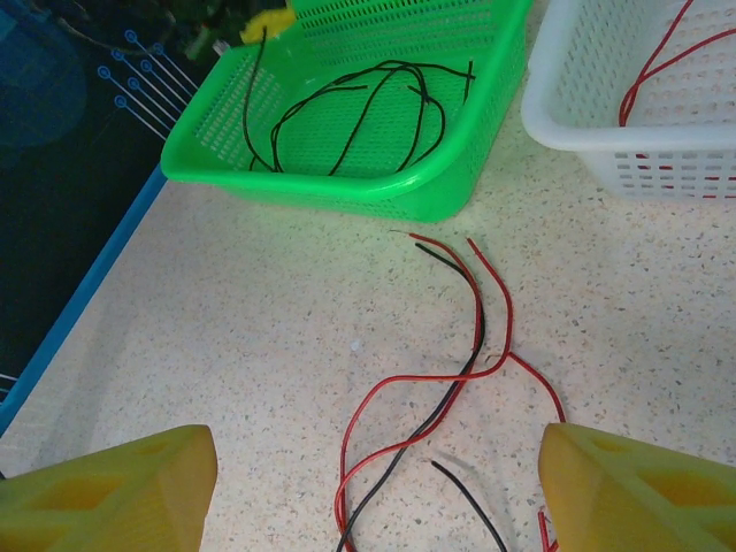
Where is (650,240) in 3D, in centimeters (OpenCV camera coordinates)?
(18.3, -2.6, 29.2)

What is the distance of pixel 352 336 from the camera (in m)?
0.373

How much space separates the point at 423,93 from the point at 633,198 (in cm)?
24.5

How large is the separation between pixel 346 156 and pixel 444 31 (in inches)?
6.23

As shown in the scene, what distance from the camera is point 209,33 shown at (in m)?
0.359

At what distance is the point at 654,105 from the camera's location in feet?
1.074

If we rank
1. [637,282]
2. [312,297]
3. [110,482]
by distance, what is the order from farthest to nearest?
1. [312,297]
2. [637,282]
3. [110,482]

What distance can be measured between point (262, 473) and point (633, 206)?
1.107ft

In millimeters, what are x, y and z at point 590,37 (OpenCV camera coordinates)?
(145, -159, 292)

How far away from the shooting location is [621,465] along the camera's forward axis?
0.232 ft

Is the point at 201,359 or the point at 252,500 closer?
the point at 252,500

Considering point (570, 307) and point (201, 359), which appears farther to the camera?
point (201, 359)

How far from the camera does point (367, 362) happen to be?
0.354 meters

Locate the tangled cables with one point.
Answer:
[464,376]

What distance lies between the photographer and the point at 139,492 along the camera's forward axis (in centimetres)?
6.6

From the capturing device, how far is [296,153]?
529 mm

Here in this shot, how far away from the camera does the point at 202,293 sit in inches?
19.75

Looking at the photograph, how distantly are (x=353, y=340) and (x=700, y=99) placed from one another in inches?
12.10
